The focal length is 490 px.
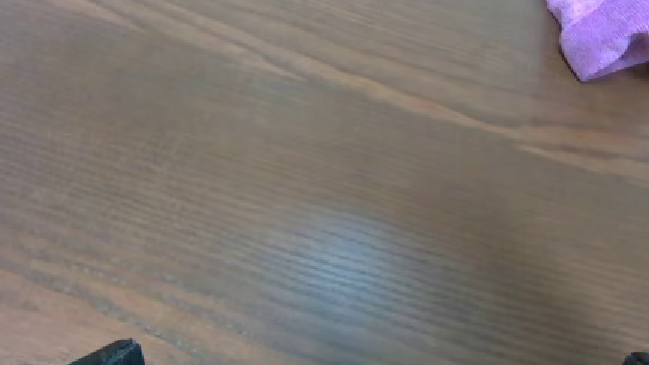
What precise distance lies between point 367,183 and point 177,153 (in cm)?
10.1

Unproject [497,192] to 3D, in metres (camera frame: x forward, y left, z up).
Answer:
(0.273, -0.101, -0.006)

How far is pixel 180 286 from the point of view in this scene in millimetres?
219

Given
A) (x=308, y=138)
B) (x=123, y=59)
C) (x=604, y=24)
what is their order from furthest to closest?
(x=604, y=24) > (x=123, y=59) > (x=308, y=138)

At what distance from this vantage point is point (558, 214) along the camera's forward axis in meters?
0.268

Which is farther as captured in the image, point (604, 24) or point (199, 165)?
point (604, 24)

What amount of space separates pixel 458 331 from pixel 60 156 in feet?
0.696

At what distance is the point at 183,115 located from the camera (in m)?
0.282

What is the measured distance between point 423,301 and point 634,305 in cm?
11.6

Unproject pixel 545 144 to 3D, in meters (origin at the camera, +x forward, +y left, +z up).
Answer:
(0.304, -0.144, 0.025)

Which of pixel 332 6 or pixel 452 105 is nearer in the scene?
pixel 452 105

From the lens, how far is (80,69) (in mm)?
294

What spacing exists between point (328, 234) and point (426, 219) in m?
0.054

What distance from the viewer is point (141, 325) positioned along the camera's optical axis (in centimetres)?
20.7

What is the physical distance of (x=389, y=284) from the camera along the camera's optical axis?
0.230 m

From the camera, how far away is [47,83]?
285 mm

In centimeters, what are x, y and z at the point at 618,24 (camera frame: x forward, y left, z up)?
(31.7, -20.2, 10.9)

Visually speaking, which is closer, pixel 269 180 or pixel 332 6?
pixel 269 180

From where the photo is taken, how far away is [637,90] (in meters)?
0.354

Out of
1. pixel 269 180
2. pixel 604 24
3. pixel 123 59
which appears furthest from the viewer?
pixel 604 24

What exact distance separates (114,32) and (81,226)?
0.143m

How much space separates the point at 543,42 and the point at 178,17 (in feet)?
0.892

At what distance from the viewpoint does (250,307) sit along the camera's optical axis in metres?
0.216
